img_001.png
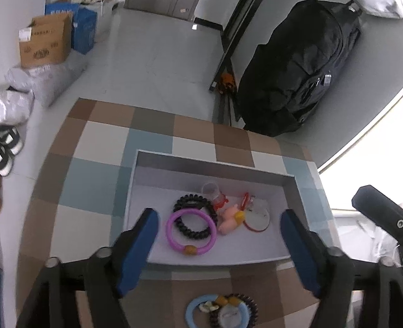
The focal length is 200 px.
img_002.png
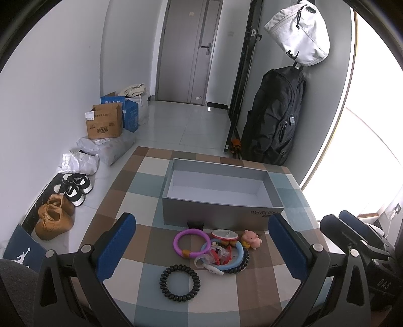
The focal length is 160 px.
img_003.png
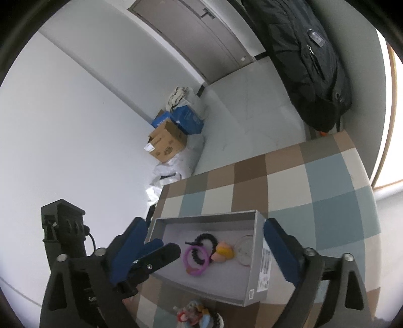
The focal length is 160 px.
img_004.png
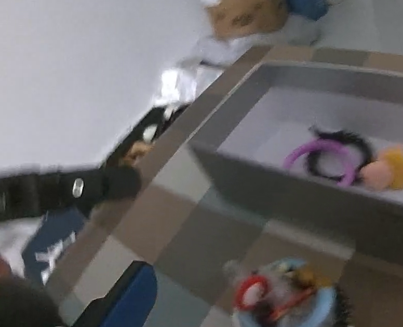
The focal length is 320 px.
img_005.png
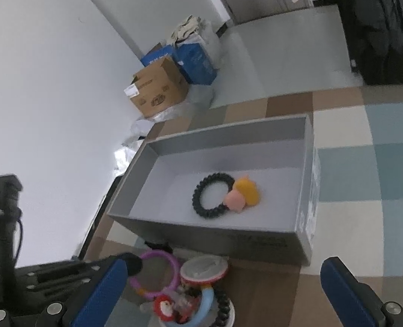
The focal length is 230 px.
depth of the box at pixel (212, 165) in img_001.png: 19 cm.
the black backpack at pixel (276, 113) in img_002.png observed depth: 47 cm.
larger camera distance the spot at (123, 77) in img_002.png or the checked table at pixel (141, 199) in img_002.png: The spot at (123, 77) in img_002.png.
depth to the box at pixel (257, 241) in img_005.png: 13 cm.
